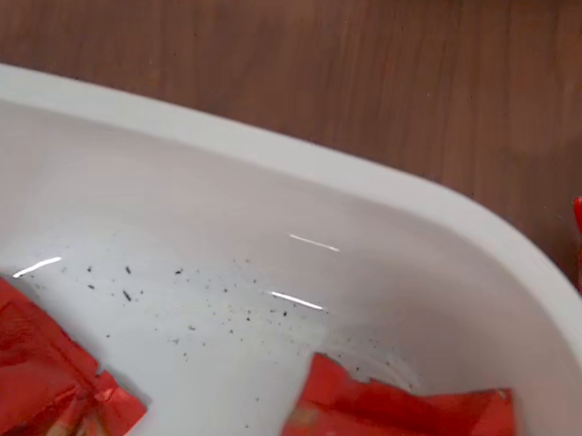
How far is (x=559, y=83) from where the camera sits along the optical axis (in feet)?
0.550

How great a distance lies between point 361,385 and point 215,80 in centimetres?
9.2

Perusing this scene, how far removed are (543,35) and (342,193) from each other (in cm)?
10.5

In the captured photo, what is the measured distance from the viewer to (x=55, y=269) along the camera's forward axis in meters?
0.166

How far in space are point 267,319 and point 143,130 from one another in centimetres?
6.5

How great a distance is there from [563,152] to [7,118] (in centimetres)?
13.5

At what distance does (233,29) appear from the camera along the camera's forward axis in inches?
7.20

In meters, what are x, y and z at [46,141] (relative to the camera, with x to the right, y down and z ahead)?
(-0.046, -0.013, 0.124)

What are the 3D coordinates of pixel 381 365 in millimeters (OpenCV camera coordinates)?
(24, 36, 150)

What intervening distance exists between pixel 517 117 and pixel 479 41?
24 mm

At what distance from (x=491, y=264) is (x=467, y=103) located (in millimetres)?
86

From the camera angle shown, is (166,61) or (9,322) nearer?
(9,322)

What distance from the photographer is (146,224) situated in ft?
0.493

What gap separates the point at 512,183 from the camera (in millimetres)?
162

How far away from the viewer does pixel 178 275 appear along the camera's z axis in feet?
0.535

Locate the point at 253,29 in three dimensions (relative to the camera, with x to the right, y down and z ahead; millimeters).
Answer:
(-9, -49, 182)

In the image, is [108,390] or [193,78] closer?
[108,390]

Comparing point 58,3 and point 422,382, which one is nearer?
point 422,382

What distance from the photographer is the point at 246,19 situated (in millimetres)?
183

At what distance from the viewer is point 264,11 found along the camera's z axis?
183 mm

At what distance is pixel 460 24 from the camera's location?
0.576ft
